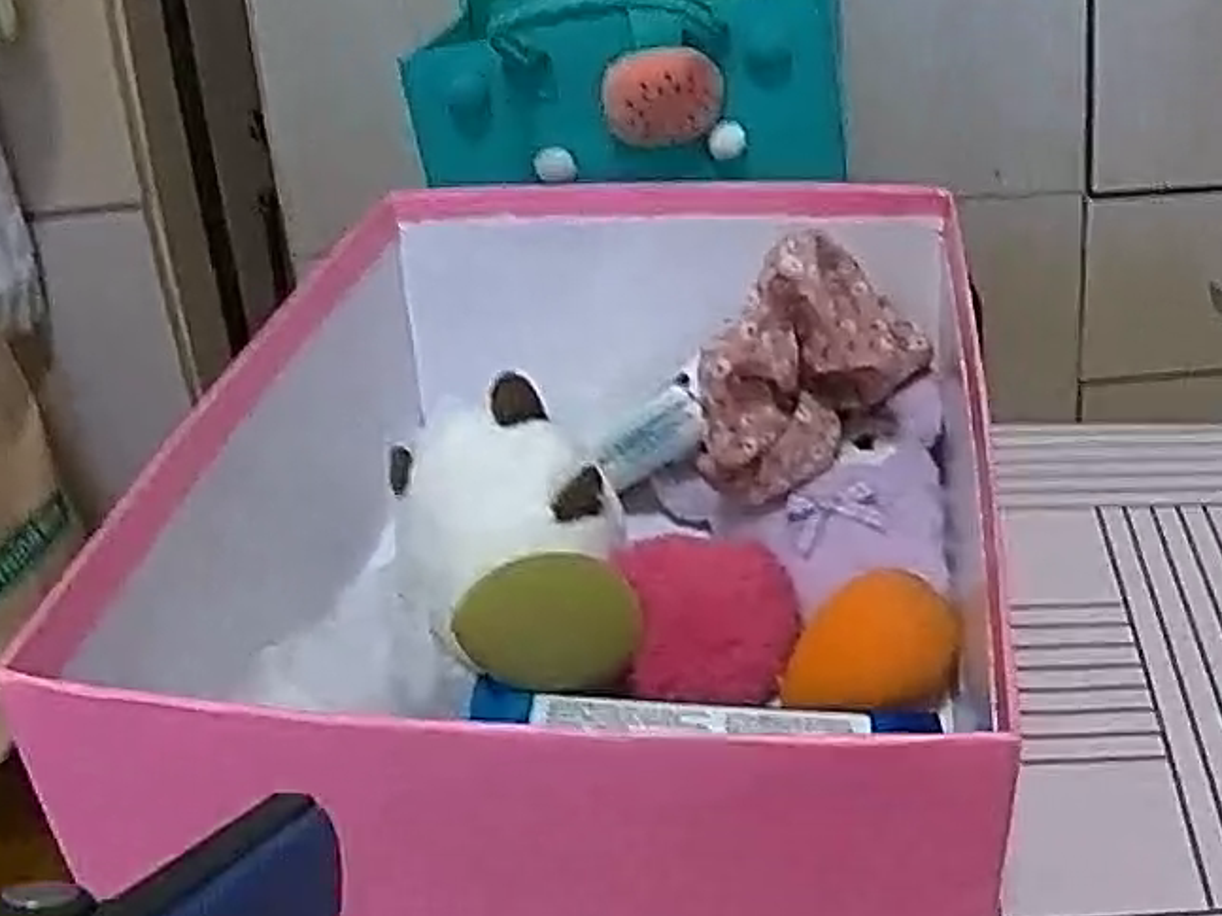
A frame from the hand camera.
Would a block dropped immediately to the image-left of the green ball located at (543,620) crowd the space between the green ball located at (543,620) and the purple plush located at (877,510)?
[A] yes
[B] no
[B]
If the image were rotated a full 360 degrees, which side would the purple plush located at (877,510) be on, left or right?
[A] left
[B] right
[B]
